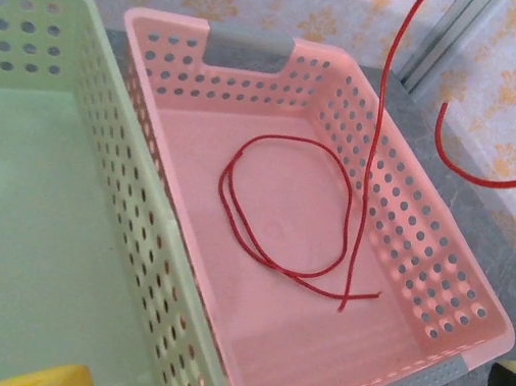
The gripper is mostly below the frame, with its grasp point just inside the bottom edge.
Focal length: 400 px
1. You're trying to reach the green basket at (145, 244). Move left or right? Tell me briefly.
My answer: left.
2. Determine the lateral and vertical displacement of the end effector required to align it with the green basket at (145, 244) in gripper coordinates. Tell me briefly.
You'd move 8.0 cm to the left and 3.0 cm down.
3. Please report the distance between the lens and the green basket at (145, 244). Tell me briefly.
The green basket at (145, 244) sits about 22.3 cm away.
